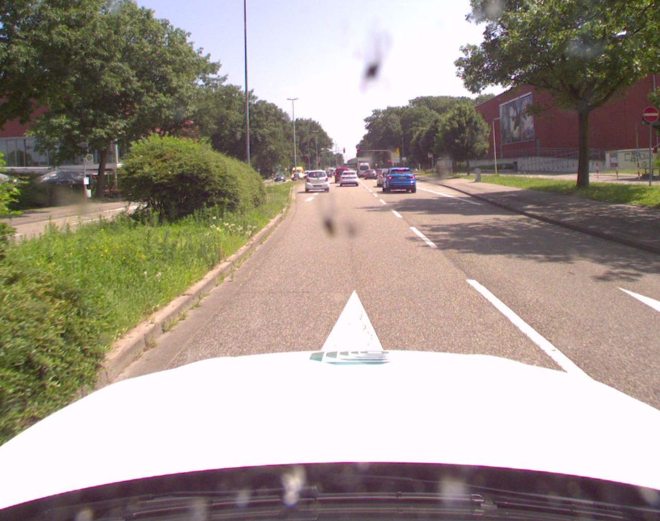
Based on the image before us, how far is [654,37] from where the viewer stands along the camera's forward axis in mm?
12475

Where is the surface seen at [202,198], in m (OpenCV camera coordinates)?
(-2.84, -1.39, 10.96)

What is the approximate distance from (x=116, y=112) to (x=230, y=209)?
92.0ft

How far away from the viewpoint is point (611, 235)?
388 inches

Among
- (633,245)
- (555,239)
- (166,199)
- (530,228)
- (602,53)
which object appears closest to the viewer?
(633,245)

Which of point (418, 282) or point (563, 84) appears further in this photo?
point (563, 84)

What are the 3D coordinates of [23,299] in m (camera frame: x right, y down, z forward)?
(-1.76, 0.20, 2.96)

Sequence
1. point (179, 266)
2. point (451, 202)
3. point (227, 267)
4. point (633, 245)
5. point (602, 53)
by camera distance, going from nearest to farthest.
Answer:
1. point (179, 266)
2. point (227, 267)
3. point (633, 245)
4. point (602, 53)
5. point (451, 202)

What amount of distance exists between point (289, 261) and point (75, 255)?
3295mm

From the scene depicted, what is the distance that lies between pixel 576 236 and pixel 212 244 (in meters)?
7.58

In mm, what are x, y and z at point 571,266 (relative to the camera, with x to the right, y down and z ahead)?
(3627, 61, 7382)

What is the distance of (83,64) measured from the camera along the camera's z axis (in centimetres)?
2371

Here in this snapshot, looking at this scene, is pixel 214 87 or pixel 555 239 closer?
pixel 555 239

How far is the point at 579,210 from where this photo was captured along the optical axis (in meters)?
14.3

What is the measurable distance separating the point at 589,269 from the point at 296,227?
24.2ft

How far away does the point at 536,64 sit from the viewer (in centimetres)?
1853

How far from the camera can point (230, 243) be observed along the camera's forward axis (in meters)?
8.89

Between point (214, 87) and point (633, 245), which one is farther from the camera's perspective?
point (214, 87)

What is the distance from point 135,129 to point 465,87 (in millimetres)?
28918

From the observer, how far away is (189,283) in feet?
19.9

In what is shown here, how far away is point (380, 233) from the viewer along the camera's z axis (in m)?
11.4

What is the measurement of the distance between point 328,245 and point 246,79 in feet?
54.2

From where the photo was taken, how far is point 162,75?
34.3 metres
